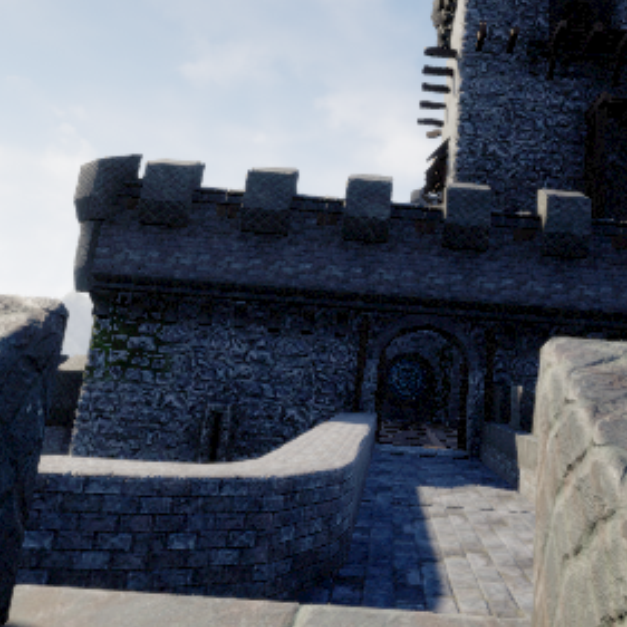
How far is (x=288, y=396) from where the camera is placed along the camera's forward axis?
21738 mm

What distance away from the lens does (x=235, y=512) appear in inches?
253

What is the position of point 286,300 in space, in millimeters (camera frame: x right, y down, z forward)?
(-651, -524, 21559)

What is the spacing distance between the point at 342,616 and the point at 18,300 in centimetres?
156

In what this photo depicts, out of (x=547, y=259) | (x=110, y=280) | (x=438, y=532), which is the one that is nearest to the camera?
(x=438, y=532)

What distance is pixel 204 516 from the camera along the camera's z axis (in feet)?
20.8

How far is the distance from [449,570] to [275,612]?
5.73m

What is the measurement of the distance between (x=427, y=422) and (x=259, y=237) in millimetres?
20373

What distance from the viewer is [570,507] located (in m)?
1.95

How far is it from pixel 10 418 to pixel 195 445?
19.9m

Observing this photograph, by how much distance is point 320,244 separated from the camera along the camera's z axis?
21.6 meters

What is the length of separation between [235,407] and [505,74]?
1612 cm

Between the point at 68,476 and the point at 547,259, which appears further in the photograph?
the point at 547,259

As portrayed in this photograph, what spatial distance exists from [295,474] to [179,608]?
13.5 feet

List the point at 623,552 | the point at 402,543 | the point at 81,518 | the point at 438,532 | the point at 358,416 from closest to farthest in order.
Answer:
the point at 623,552
the point at 81,518
the point at 402,543
the point at 438,532
the point at 358,416

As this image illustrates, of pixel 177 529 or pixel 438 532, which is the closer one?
pixel 177 529

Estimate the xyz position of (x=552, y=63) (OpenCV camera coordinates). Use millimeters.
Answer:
(9377, -9783, 25824)

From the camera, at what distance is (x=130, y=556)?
614cm

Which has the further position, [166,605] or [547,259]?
[547,259]

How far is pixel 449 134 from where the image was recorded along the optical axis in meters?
29.5

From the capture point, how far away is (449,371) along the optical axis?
3896 centimetres

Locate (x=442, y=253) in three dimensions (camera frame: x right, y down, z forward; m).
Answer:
(3.95, -1.86, 21.11)

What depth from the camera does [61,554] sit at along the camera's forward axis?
20.0 ft
